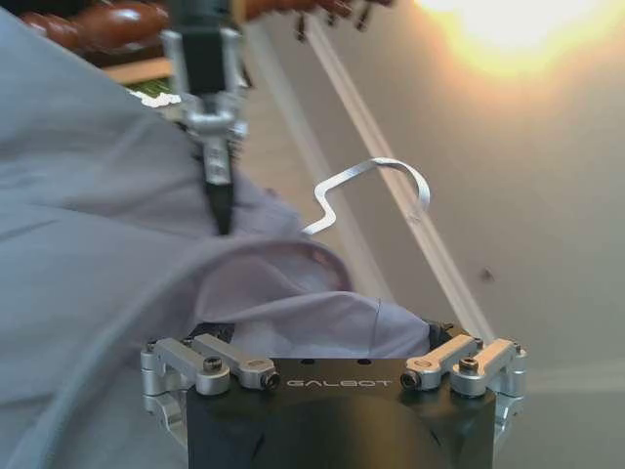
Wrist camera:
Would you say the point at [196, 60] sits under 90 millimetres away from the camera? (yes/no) No
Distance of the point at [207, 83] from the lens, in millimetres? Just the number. 217
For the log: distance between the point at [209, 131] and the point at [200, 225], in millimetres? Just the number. 62
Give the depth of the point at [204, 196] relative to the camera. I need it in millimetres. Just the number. 236
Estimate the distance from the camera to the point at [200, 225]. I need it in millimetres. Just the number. 247
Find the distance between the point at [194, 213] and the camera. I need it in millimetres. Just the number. 245
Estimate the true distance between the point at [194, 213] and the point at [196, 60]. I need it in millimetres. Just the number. 90
